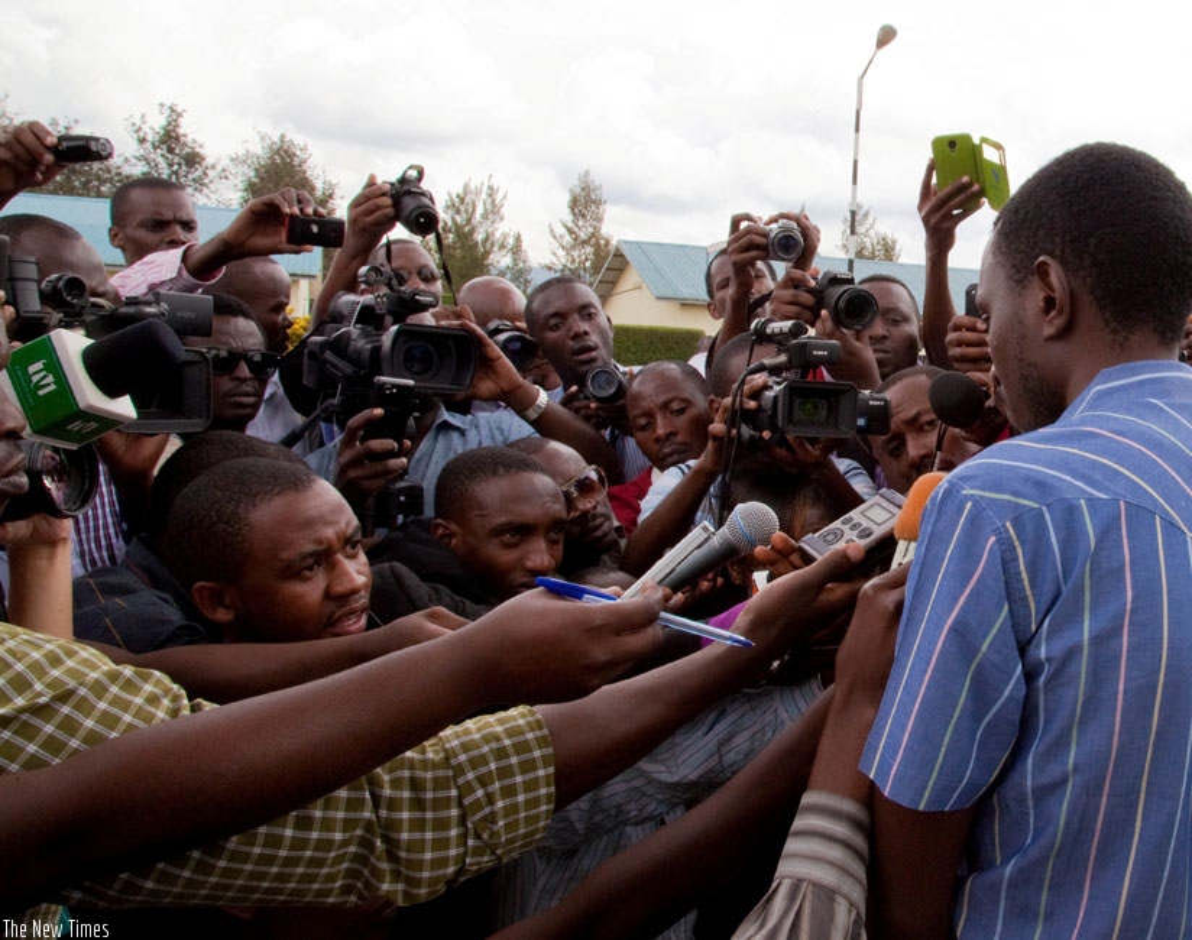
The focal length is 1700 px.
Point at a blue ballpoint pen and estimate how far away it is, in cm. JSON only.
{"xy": [661, 618], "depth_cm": 119.2}
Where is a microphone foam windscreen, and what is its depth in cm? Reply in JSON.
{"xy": [133, 357], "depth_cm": 126.9}
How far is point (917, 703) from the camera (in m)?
1.122
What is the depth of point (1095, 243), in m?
1.188
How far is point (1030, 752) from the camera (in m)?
1.121
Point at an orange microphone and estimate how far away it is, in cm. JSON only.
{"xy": [913, 517], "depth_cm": 133.1}
